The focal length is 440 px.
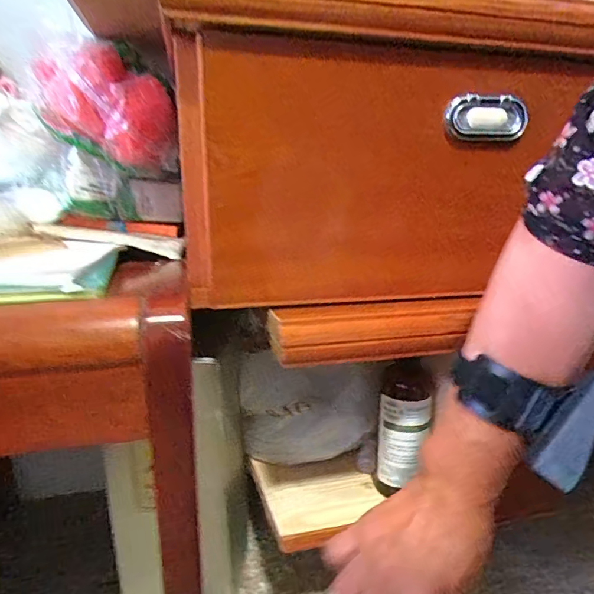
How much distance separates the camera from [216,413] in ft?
1.435

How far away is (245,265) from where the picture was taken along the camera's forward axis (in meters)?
0.356

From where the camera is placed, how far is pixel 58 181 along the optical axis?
0.454 meters

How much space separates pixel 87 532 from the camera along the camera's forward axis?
1.829ft

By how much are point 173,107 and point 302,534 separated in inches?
17.19

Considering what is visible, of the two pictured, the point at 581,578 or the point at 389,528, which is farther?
the point at 581,578

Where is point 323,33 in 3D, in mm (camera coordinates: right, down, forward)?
(19, -190, 319)

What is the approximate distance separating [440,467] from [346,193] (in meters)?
0.226

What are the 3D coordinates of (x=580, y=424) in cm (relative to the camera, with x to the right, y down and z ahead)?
(16.0, 7.2, 25.0)

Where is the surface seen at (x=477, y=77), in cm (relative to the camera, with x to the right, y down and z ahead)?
(14.7, -18.0, 36.2)

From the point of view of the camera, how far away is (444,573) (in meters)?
0.270

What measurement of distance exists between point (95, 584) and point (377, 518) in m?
0.444

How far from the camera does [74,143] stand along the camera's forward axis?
45.0cm

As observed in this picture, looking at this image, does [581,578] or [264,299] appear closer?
[264,299]

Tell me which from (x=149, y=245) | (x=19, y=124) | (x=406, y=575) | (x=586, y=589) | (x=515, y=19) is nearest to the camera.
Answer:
(x=406, y=575)

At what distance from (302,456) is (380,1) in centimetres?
44.6

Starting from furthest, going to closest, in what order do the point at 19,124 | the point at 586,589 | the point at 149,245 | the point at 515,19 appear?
the point at 586,589, the point at 19,124, the point at 149,245, the point at 515,19

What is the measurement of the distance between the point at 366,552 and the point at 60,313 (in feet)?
0.854

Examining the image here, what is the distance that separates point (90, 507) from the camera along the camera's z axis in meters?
0.557

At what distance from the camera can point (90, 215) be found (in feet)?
1.538

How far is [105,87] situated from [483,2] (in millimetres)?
330

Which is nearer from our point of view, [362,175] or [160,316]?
[160,316]

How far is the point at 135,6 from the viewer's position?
14.19 inches
